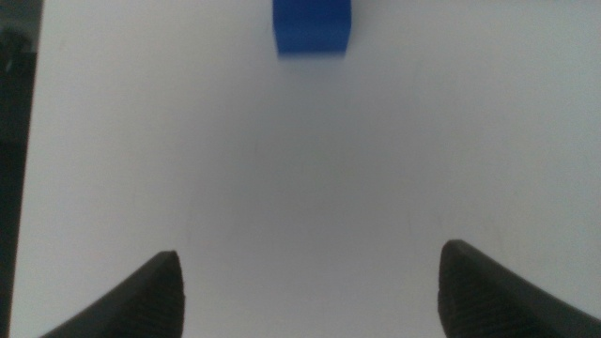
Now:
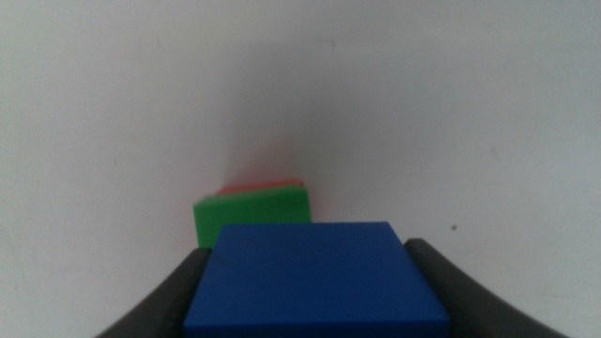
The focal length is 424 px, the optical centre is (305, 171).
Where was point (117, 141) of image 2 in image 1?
[587, 141]
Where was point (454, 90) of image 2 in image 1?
out of view
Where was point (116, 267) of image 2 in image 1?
[587, 256]
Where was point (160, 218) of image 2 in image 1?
out of view
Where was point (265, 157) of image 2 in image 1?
out of view
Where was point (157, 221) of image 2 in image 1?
out of view
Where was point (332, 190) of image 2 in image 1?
out of view
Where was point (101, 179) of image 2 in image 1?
[573, 175]
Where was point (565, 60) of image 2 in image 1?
out of view
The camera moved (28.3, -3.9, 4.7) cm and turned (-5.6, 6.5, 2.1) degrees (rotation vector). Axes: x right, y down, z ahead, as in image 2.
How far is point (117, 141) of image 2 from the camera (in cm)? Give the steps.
Same point in image 1: (587, 141)
Lens distortion: small
Corrected for the turn = (587, 141) rotated by (5.6, -6.5, -2.1) degrees = (523, 93)
Shift in x = 523 - 117 = 406 px
Pixels from centre = 523 - 305 = 218 px
Depth = (focal length * move right - pixels from centre * move ahead) / shift = (424 * 28.3 - 218 * 4.7) / 406 = (11999.2 - 1024.6) / 406 = 10974.6 / 406 = 27.0 cm
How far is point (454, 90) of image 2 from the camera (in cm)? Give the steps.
Same point in image 1: out of view, so can't triangulate
Depth: about 28.9 cm
